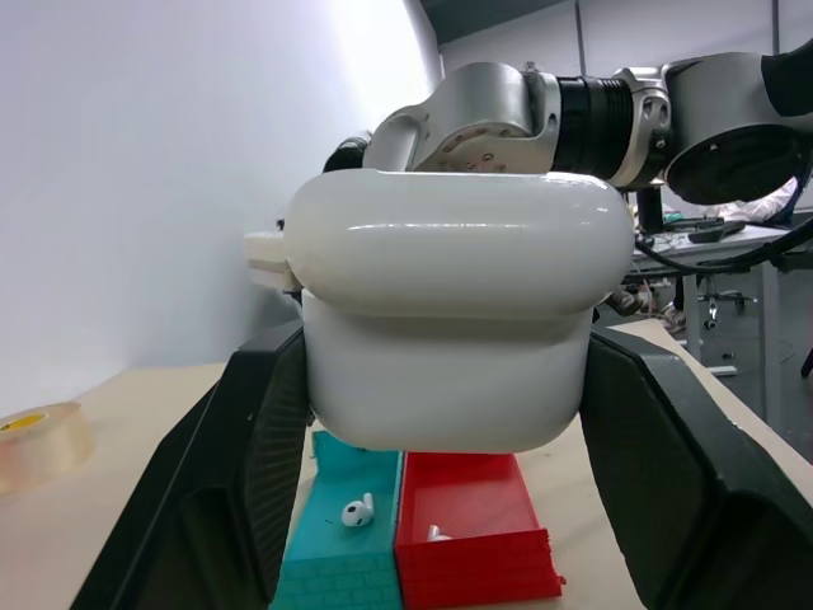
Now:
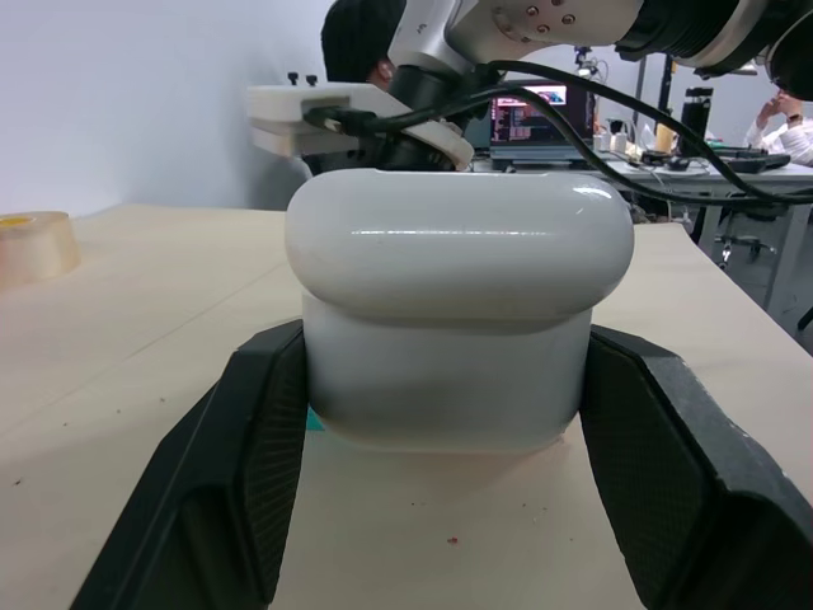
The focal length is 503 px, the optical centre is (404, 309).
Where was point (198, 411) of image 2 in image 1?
on the gripper
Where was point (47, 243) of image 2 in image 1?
[60, 437]
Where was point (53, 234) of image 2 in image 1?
[66, 427]
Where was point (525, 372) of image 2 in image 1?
moved
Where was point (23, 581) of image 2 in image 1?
out of view
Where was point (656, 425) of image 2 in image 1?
on the gripper
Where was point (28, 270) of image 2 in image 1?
[42, 468]
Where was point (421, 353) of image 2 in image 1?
moved
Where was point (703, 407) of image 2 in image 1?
on the gripper
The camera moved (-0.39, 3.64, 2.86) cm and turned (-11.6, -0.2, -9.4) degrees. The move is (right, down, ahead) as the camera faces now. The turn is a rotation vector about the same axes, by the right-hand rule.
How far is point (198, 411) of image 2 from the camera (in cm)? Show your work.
In image 1: it moves with the camera, so can't triangulate
Depth by eye ≈ 6.8 cm
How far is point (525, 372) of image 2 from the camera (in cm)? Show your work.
In image 1: it moved, so can't triangulate
Depth by eye ≈ 8.3 cm
